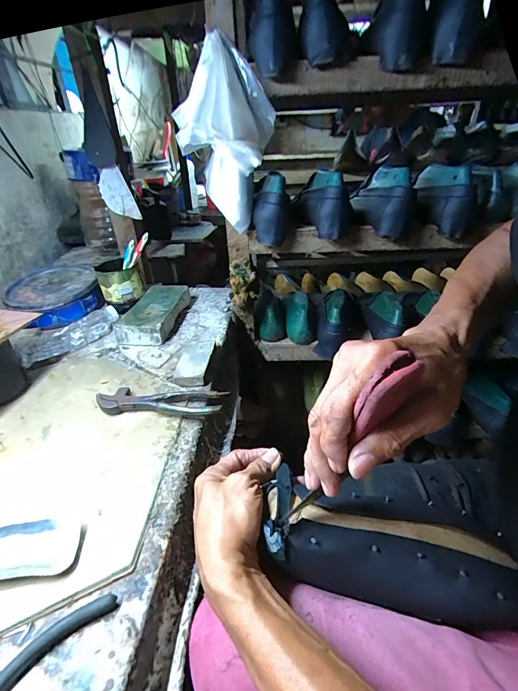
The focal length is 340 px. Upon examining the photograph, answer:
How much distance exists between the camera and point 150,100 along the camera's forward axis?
4.861ft

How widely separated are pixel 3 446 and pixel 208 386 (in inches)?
10.86

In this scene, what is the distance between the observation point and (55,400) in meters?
0.520

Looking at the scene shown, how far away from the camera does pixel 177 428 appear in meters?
0.451

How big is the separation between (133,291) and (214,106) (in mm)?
371

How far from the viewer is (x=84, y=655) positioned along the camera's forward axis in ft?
0.865

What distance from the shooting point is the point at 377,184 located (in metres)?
0.634

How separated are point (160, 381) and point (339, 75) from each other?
551 mm

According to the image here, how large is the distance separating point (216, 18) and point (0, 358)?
0.609 meters

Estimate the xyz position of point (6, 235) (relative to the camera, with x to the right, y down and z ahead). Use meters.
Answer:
(-0.671, -0.291, 0.909)

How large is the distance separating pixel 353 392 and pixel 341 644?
0.648 ft

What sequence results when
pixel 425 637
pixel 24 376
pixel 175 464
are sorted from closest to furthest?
pixel 425 637 → pixel 175 464 → pixel 24 376

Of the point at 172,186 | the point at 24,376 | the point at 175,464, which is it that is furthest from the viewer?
the point at 172,186

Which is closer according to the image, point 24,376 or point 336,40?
point 336,40

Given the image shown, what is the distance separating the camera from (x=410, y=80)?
513mm

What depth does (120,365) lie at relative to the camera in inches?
23.05

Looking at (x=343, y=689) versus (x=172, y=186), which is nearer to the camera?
(x=343, y=689)

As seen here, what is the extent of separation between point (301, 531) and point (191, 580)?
0.438 ft

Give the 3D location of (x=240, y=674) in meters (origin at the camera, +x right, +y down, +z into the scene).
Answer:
(-0.014, 0.248, 0.258)

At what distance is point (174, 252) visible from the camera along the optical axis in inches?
40.06

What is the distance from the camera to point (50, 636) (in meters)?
0.268

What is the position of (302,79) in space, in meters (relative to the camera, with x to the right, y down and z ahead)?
(0.066, -0.409, 0.527)

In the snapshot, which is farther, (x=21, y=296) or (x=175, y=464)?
(x=21, y=296)
